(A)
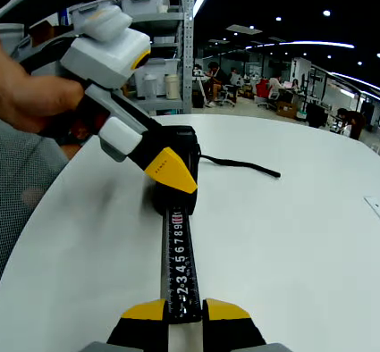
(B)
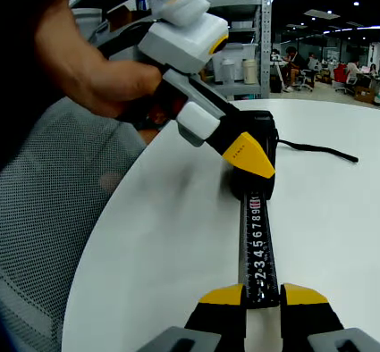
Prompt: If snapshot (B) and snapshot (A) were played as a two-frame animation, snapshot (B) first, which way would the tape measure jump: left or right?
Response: Left.

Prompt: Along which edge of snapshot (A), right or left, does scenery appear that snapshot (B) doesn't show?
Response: Right.

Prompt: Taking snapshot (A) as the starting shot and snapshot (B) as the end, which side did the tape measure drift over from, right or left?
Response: Left.

